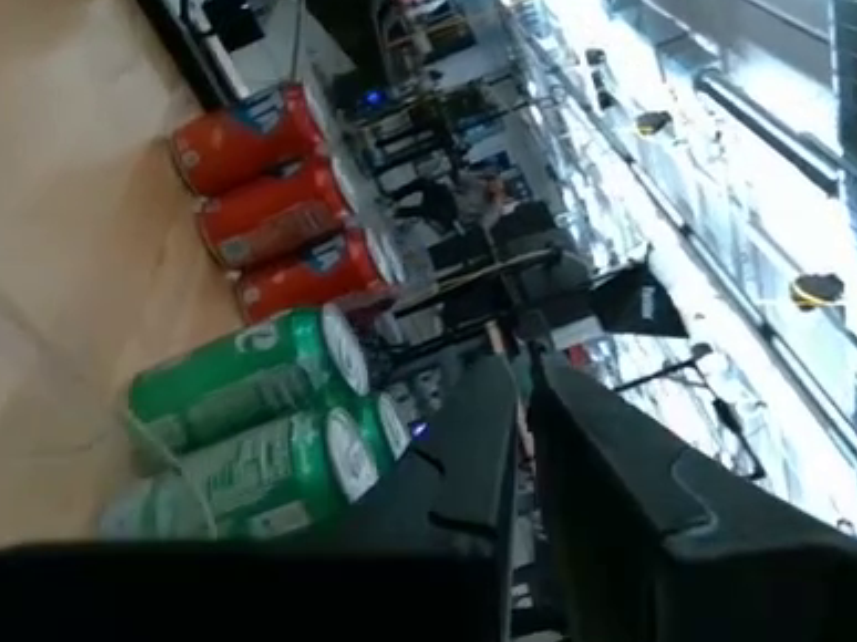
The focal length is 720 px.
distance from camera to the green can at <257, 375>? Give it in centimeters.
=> Around 37.0 cm.
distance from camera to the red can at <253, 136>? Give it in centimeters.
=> Around 57.2 cm.
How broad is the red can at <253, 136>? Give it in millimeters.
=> About 58 mm across.
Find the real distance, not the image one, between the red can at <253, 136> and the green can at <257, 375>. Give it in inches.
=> About 10.4 in apart.
